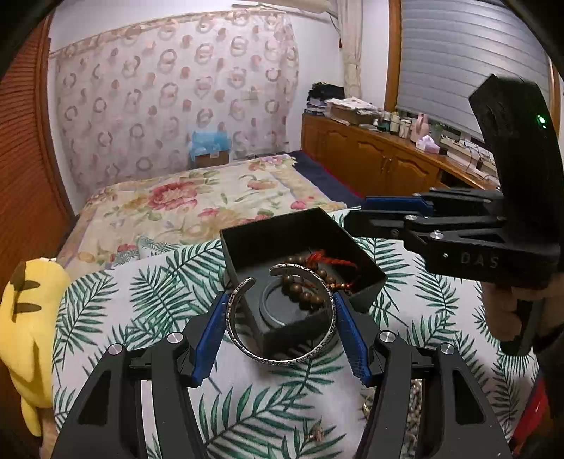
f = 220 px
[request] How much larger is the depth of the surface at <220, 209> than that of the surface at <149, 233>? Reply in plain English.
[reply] The surface at <220, 209> is 15 cm farther back.
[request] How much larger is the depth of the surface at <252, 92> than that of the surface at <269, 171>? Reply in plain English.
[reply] The surface at <252, 92> is 42 cm farther back.
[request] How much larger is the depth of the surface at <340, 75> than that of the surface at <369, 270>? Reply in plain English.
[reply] The surface at <340, 75> is 159 cm farther back.
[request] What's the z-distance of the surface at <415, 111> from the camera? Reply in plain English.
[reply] 132 cm from the camera.
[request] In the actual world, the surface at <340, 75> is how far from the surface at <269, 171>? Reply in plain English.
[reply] The distance is about 167 cm.
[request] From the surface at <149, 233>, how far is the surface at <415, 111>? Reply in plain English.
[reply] About 202 cm, straight-line.
